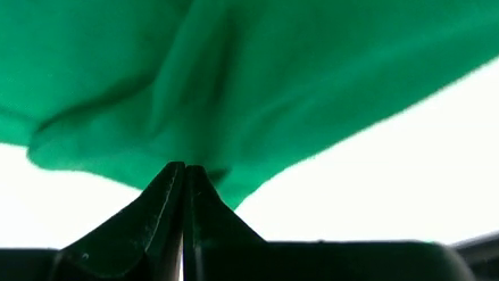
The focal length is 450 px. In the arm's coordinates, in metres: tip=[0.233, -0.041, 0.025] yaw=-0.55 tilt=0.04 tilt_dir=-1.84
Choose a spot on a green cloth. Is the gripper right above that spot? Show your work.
Green cloth: at (119, 8)
Going straight down, the gripper lands at: (186, 140)
Gap right in the image ~ -0.015 m
Gap up in the image ~ 0.059 m
Image right, in the arm's axes = (cos(yaw), sin(yaw)) = (cos(-0.55), sin(-0.55)) = (0.853, -0.523)
Image up, in the arm's axes = (-sin(yaw), cos(yaw)) = (0.523, 0.853)
Move = gap right * image right + gap up * image up = -0.015 * (0.853, -0.523) + 0.059 * (0.523, 0.853) = (0.018, 0.058) m
Target = tip + move = (0.233, -0.041) + (0.018, 0.058) = (0.251, 0.017) m
Length of the move = sqrt(0.018**2 + 0.058**2) = 0.061 m
Lined up (within 0.02 m)? 0.061 >= 0.02, so no
